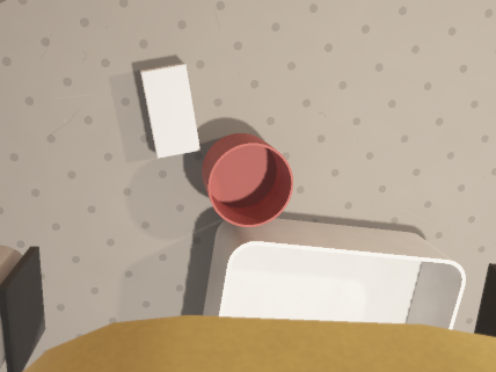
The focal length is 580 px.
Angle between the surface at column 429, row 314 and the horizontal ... 90°
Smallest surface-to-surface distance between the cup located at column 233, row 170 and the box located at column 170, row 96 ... 0.8cm
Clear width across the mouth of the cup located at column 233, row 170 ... 5.8cm
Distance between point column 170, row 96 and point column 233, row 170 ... 7.6cm
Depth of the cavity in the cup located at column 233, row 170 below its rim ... 4.1cm
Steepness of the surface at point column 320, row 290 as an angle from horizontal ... 0°
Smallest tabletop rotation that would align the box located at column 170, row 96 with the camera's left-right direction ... 82°
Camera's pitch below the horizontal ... 72°
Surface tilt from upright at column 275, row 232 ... 0°
